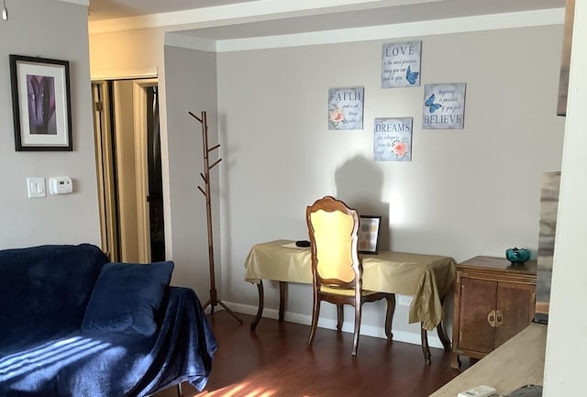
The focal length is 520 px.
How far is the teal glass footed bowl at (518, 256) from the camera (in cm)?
339.1
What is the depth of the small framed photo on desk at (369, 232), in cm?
388.7
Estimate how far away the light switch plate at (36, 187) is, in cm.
309.6
